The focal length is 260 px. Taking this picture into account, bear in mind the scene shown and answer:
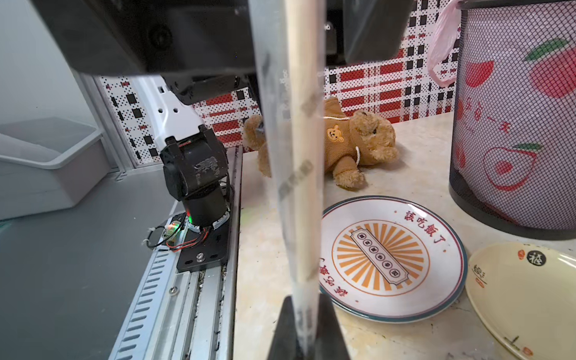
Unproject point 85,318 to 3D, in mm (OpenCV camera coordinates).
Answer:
(-251, 160, 348)

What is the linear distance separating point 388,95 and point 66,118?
0.831m

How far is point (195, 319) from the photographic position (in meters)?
0.329

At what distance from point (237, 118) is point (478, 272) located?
60.0 centimetres

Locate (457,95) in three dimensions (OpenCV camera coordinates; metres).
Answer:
(0.248, -0.115, 0.358)

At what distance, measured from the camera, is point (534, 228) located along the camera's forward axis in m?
0.328

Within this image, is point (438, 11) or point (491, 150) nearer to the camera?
point (491, 150)

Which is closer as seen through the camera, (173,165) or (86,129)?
(173,165)

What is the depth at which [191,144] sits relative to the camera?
37.1 cm

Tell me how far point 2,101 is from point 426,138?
992mm

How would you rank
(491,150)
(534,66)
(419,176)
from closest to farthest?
(534,66) → (491,150) → (419,176)

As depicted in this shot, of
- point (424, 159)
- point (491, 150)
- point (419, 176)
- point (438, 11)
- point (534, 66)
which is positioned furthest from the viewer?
point (438, 11)

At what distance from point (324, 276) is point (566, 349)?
0.233 metres

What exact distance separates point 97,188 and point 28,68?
280mm

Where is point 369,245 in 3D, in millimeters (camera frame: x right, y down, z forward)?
(116, 86, 360)

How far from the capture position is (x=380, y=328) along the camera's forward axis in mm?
272

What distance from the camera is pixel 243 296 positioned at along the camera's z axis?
13.21 inches

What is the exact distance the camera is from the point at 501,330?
24.4cm

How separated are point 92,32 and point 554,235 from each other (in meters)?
0.488

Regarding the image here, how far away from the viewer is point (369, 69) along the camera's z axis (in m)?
0.691

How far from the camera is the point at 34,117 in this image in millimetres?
647

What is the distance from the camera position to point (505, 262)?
303mm

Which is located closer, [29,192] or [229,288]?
[229,288]
